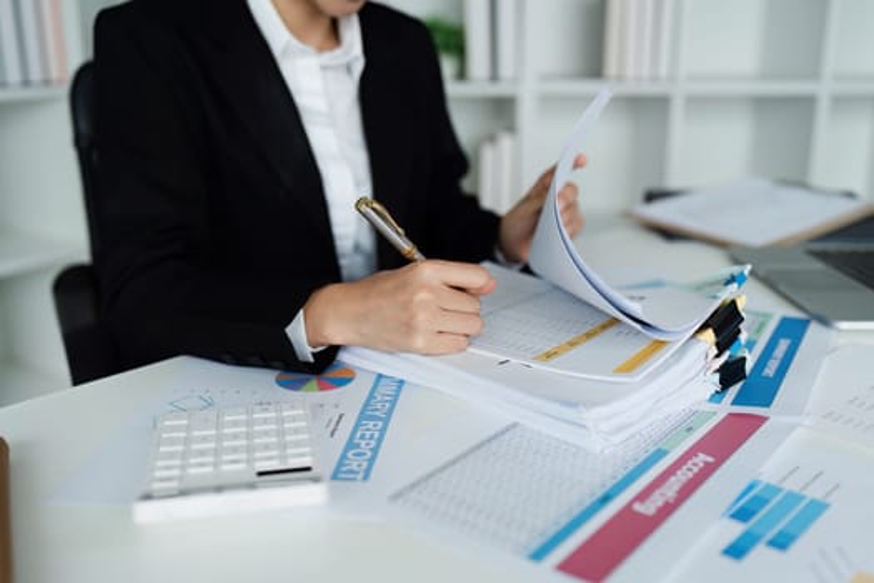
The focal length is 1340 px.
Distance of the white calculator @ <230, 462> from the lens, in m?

1.037 metres or so.

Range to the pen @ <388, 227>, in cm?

Looks like 126.9 centimetres.

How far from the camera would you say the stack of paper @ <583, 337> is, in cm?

122.4 centimetres.

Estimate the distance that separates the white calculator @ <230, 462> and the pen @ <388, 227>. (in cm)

The distance is about 32.3 centimetres.

